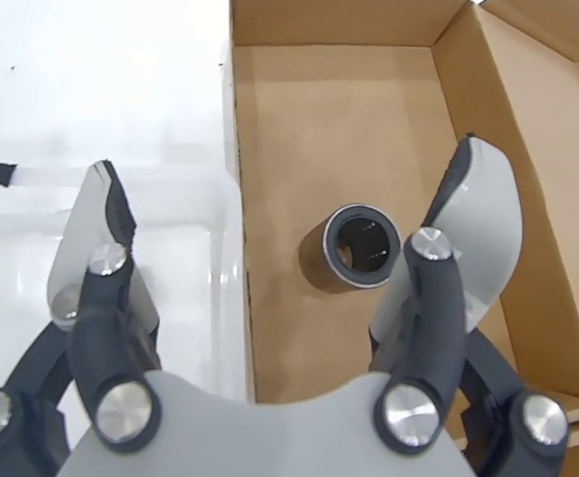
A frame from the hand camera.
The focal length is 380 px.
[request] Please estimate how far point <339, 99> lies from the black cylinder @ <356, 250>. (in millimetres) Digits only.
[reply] 138
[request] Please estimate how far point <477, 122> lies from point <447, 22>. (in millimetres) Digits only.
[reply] 101
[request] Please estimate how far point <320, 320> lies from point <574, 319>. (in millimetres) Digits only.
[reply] 168
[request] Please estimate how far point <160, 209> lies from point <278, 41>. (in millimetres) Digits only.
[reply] 184
